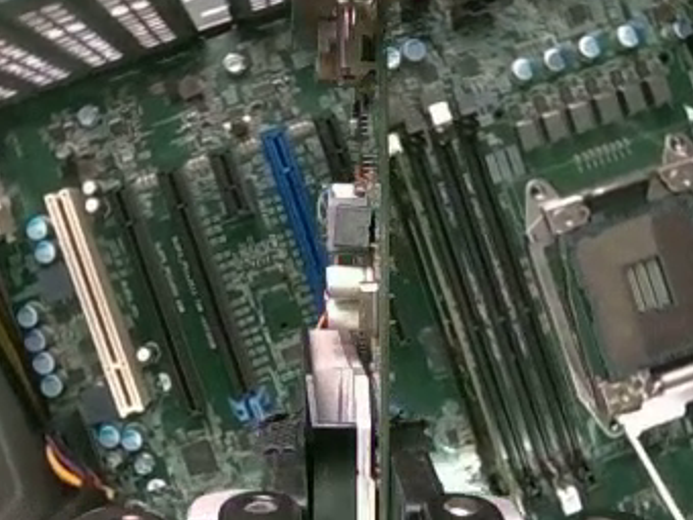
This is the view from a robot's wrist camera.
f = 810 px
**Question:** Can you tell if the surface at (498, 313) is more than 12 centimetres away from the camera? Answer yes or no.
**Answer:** Yes.

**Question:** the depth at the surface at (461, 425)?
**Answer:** 31.2 centimetres.

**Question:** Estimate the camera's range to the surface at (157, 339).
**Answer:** 30.2 centimetres.

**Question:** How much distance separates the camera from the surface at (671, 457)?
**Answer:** 31.8 centimetres.

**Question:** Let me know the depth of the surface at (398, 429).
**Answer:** 15.1 centimetres.

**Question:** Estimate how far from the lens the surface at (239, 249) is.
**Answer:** 30.2 centimetres.

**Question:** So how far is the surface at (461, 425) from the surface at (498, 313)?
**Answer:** 4.5 centimetres.

